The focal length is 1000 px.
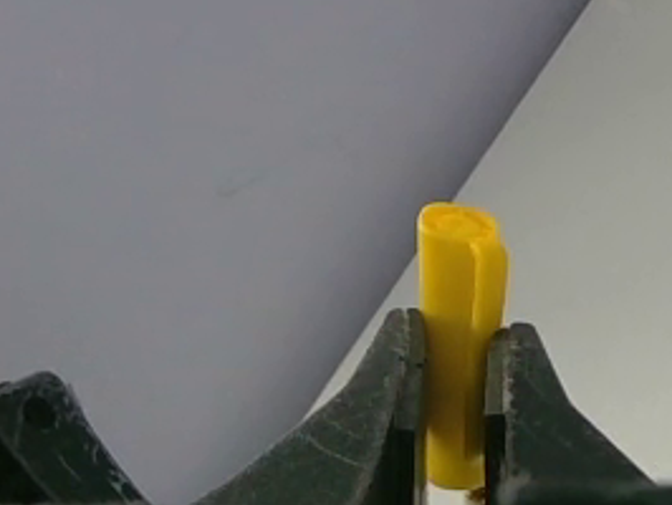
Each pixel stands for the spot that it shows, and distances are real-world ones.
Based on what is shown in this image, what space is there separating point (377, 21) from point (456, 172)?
0.151 metres

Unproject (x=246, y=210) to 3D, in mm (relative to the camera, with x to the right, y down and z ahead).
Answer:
(-69, -34, 828)

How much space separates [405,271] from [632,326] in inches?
12.33

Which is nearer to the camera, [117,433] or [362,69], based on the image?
[117,433]

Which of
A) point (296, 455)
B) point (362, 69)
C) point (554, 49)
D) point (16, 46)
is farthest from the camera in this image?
point (554, 49)

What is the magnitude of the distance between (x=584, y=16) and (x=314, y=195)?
29.0 centimetres

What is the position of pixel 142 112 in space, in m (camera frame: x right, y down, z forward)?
(-0.144, -0.108, 0.794)

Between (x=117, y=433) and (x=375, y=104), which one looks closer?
(x=117, y=433)

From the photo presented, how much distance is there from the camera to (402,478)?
103 mm

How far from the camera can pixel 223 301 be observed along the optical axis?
824 mm

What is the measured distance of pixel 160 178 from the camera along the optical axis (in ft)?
2.629

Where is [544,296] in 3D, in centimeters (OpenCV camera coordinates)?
(13.5, 2.9, 63.3)

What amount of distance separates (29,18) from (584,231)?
0.429 metres

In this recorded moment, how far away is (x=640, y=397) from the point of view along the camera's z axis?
497 mm

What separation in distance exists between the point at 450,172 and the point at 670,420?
458 millimetres

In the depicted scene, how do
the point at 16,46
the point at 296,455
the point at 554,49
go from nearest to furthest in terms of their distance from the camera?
the point at 296,455
the point at 16,46
the point at 554,49

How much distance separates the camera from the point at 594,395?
530 mm

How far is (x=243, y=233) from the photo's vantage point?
2.716 ft

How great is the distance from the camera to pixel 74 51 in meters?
0.772

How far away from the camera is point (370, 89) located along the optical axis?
33.95 inches

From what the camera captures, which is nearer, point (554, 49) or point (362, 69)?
point (362, 69)

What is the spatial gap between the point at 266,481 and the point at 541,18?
0.895m

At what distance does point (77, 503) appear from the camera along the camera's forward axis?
0.711ft
